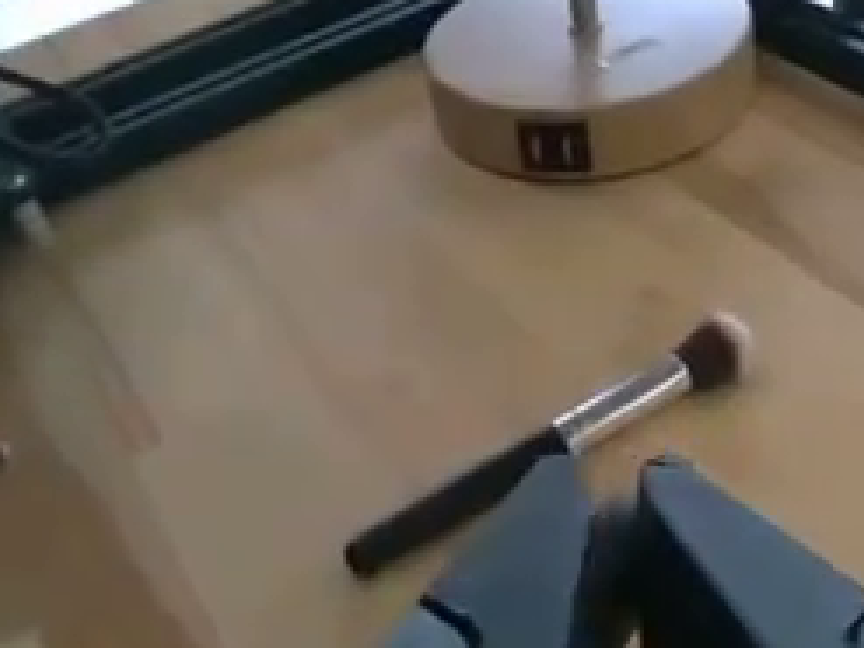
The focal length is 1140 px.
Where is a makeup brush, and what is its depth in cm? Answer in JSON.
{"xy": [701, 369], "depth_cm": 35.2}
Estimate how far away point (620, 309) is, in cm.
38.8
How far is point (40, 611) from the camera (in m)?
0.324
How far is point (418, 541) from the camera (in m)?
0.322
